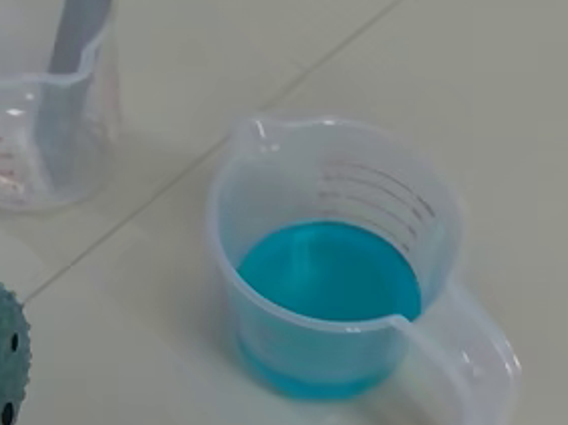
From the camera's viewpoint, the closer of the surface at [464, 349] and the surface at [71, 109] is the surface at [464, 349].
The photo places the surface at [69, 148] at a depth of 0.353 m.
The surface at [492, 51] is farther from the camera than the surface at [119, 242] by 0.085 m.
From where the picture was taken, the surface at [131, 174] is about 0.402 m away.
